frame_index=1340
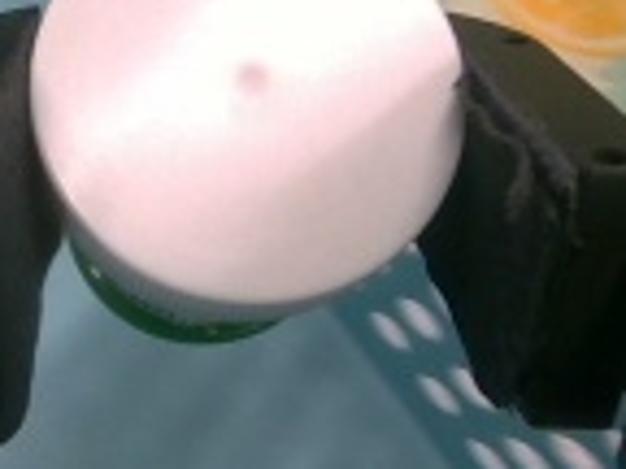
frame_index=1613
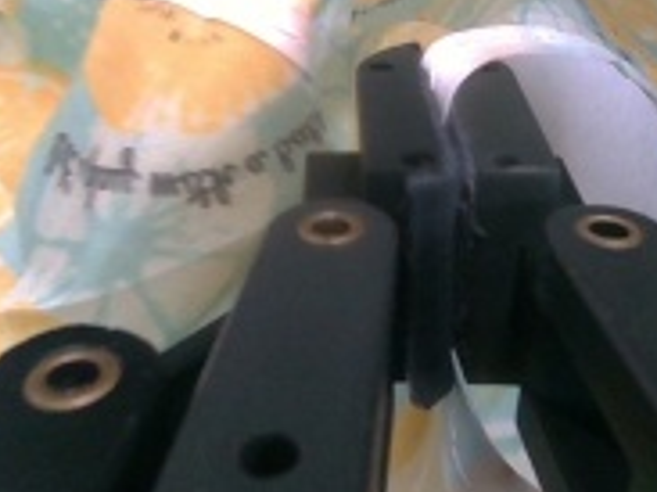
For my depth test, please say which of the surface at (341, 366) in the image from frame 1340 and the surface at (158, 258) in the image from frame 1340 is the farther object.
Checking the surface at (341, 366) in the image from frame 1340 against the surface at (158, 258) in the image from frame 1340, the farther from the camera turns out to be the surface at (341, 366) in the image from frame 1340.

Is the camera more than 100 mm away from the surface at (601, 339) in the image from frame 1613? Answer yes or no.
no

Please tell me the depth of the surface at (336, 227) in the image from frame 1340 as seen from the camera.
Looking through the camera, the surface at (336, 227) in the image from frame 1340 is about 80 mm away.

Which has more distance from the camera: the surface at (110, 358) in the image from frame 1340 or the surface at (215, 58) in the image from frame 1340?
Of the surface at (215, 58) in the image from frame 1340 and the surface at (110, 358) in the image from frame 1340, the camera is farther from the surface at (110, 358) in the image from frame 1340.

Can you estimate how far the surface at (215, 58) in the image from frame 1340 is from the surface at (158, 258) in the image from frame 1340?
The surface at (158, 258) in the image from frame 1340 and the surface at (215, 58) in the image from frame 1340 sit about 18 mm from each other.

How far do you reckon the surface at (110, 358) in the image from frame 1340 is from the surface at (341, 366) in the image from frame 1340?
Going straight from the surface at (110, 358) in the image from frame 1340 to the surface at (341, 366) in the image from frame 1340 covers 49 mm.

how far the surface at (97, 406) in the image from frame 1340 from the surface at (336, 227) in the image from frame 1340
The estimated distance from the surface at (336, 227) in the image from frame 1340 to the surface at (97, 406) in the image from frame 1340 is 127 mm.

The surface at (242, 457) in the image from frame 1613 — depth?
Relative to the camera, the surface at (242, 457) in the image from frame 1613 sits at a depth of 53 mm.

